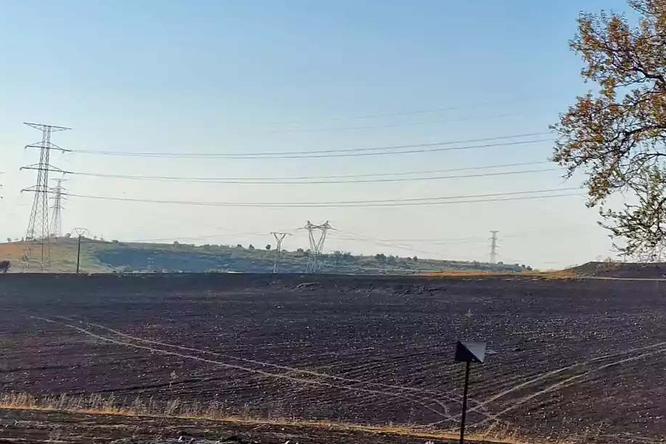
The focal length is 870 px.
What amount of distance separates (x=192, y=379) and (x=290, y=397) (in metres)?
3.92

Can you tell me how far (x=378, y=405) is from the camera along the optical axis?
22.8m

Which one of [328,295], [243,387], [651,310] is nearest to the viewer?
[243,387]

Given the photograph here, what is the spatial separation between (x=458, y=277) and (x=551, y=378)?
3252cm

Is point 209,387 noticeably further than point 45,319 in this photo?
No

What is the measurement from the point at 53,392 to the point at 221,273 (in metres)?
39.8

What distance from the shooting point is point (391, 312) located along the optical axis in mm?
42483

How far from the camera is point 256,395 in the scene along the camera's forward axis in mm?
24103

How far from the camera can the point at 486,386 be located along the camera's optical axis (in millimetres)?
25661

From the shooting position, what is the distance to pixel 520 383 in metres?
26.0

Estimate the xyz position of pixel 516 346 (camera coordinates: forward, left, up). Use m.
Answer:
(32.32, -6.85, -4.64)

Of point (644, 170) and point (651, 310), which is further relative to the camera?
point (651, 310)

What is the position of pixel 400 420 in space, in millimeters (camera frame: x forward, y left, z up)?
(20938, -1626, -4784)

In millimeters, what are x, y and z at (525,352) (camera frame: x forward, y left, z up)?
(31156, -6915, -4685)

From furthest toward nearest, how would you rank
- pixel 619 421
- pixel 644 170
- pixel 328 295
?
pixel 328 295 > pixel 619 421 > pixel 644 170

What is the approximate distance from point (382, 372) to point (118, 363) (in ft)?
28.9

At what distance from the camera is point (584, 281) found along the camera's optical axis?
179ft

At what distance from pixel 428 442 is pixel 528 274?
5656 cm

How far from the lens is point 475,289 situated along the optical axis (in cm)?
5117

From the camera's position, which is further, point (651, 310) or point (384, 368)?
point (651, 310)

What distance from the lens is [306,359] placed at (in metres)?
30.1

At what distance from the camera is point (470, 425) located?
20495mm

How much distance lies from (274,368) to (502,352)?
8481mm
